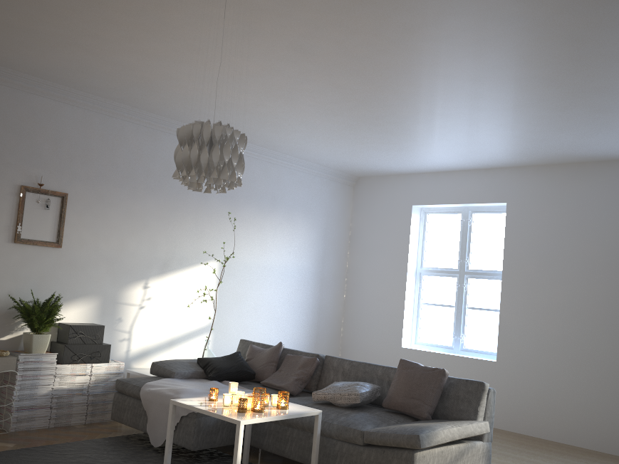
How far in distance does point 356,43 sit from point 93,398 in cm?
361

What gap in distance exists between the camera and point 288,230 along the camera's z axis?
741 centimetres

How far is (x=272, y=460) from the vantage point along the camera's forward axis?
4.63 metres

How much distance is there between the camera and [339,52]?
13.1 feet

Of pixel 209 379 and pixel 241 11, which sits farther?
pixel 209 379

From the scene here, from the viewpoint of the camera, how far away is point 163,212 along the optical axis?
611 cm

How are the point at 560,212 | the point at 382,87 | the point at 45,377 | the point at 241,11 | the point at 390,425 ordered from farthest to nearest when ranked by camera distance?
the point at 560,212 → the point at 45,377 → the point at 382,87 → the point at 390,425 → the point at 241,11

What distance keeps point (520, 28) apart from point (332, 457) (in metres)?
2.85

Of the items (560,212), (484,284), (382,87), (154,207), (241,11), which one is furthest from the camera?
(484,284)

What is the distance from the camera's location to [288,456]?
4.37 m

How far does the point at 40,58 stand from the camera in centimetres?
462

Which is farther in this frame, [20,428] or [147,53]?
[20,428]

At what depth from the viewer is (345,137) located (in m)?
6.19

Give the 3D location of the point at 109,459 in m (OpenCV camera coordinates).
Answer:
(-1.37, 1.56, 4.30)

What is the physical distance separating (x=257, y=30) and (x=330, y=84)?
979mm

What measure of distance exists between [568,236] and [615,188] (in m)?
0.63

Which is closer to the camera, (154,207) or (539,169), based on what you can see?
(154,207)

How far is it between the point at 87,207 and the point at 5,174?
0.74m

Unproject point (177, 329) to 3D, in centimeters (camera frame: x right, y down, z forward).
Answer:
(-130, 96, 624)

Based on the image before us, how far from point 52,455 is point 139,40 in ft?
9.33

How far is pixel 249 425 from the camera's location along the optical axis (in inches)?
177

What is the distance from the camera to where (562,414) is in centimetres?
618

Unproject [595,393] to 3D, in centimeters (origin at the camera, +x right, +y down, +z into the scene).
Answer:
(273, 154, 600)
